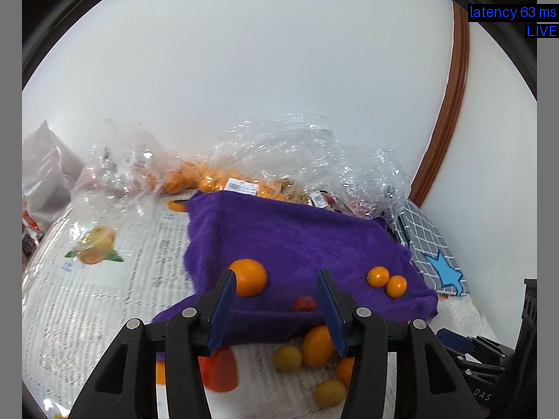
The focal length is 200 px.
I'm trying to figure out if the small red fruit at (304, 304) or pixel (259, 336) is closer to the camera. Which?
Pixel (259, 336)

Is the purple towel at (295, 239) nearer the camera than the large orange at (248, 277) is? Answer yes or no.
No

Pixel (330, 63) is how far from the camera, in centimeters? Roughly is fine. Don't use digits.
Thirty-four centimetres

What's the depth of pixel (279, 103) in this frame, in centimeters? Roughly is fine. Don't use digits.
Thirty-eight centimetres

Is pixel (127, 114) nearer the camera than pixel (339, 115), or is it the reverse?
Pixel (127, 114)

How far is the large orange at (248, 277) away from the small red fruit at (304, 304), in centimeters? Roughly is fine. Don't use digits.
Six centimetres

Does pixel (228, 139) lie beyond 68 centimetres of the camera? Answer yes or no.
No

